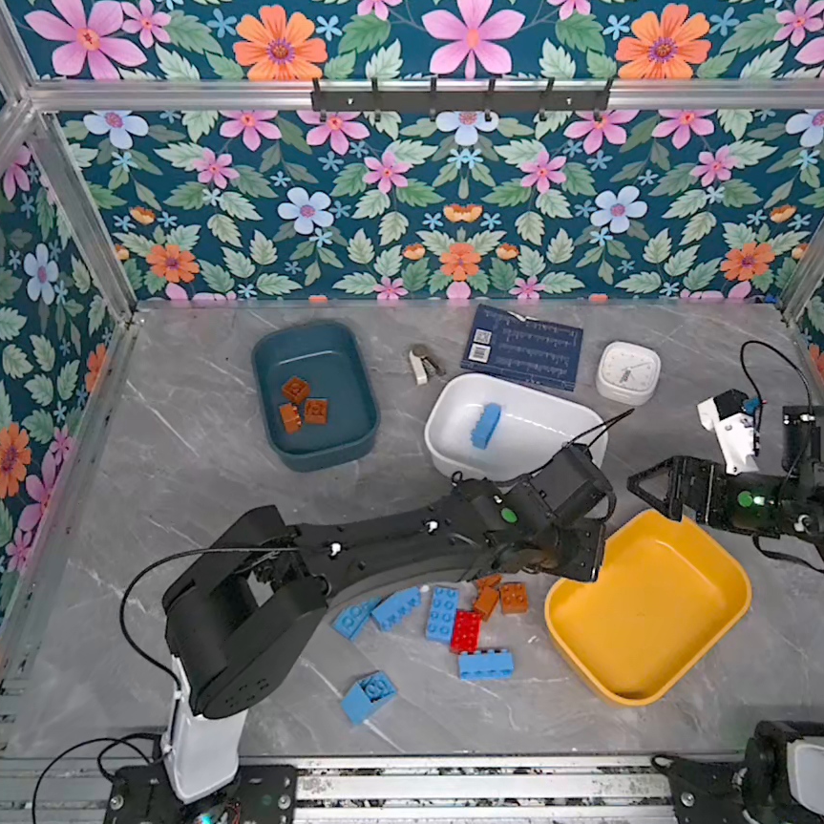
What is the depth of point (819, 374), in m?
1.180
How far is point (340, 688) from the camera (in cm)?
83.0
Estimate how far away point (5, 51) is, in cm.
88.0
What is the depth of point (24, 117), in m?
0.937
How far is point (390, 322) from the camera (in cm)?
120.0
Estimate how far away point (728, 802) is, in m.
0.745
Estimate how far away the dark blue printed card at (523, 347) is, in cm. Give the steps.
Real size: about 18.1 cm
Edges: (469, 334), (577, 360)
Apparent size = sqrt((577 - 469)^2 + (360 - 334)^2) = 111 px
Focal length: about 700 px
Distance from the camera = focal length * real size / apparent size = 700 * 18.1 / 111 = 114.1 cm
